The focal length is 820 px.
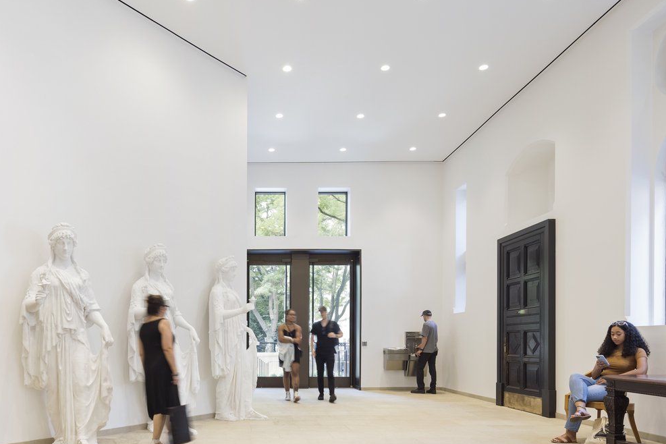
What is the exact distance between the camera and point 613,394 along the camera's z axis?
686 centimetres

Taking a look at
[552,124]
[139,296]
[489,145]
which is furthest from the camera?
[489,145]

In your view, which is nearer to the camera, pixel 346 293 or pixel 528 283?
pixel 528 283

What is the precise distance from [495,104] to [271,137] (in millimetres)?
4318

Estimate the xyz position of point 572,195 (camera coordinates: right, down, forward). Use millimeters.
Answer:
(2872, -319, 9577)

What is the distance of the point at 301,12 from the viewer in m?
9.09

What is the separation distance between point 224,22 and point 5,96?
9.06 feet

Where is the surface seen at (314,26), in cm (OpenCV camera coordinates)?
(-21, -227, 948)

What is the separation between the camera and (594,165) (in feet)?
29.1

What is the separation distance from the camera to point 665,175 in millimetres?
7795

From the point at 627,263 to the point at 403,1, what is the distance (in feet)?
11.8

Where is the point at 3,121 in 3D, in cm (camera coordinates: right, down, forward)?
(-289, -89, 748)

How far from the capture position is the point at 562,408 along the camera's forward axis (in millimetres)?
9710

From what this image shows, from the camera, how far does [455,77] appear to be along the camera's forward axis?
1119cm

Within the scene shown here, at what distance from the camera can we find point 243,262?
10853 mm

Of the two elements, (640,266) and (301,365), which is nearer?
(640,266)

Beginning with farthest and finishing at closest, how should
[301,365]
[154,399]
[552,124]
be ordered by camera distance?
[301,365] → [552,124] → [154,399]

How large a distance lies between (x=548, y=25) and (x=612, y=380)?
14.0 feet

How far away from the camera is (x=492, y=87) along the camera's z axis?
11536mm

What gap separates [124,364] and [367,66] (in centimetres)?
491

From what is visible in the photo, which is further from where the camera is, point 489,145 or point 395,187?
point 395,187

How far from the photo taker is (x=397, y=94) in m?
12.1

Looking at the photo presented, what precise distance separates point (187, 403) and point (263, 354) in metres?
7.35
